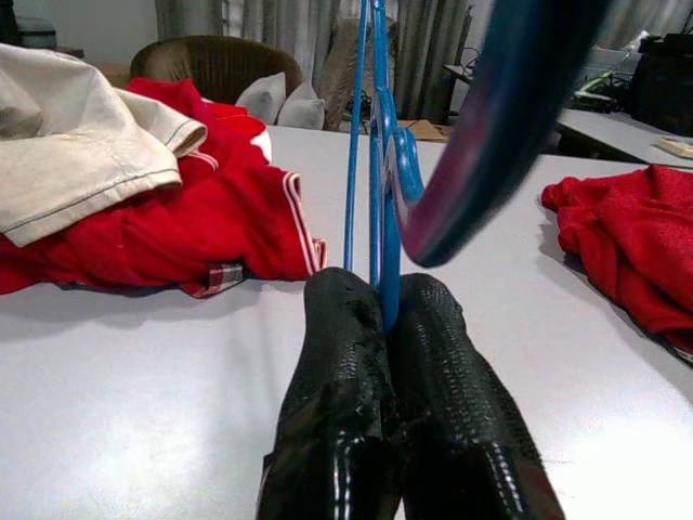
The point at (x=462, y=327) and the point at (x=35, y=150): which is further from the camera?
The point at (x=35, y=150) is farther.
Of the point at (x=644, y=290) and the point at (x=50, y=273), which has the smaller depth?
Closer: the point at (x=50, y=273)
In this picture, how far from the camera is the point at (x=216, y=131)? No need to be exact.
44 cm.
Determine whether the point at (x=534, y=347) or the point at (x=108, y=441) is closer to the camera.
The point at (x=108, y=441) is nearer.
